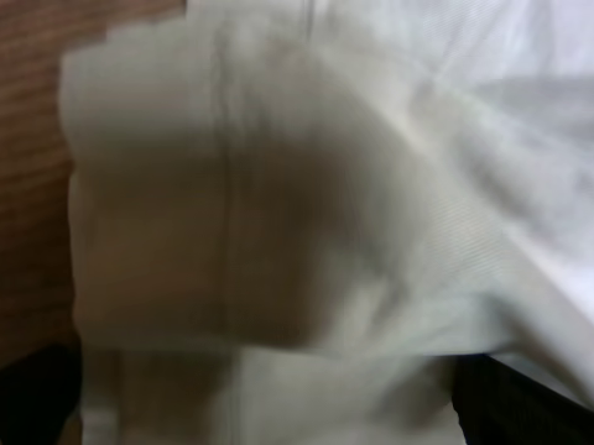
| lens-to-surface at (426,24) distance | 0.101 m |
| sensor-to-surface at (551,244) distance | 0.107 m |
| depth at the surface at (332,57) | 0.097 m |
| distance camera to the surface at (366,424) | 0.107 m |
